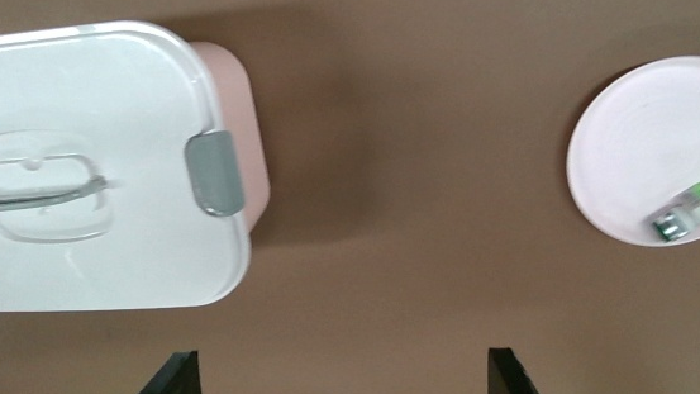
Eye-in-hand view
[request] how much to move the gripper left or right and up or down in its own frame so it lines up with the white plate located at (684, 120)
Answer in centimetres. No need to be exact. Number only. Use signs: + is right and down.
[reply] 30, -8
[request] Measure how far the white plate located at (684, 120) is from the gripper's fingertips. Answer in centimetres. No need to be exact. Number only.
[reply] 44
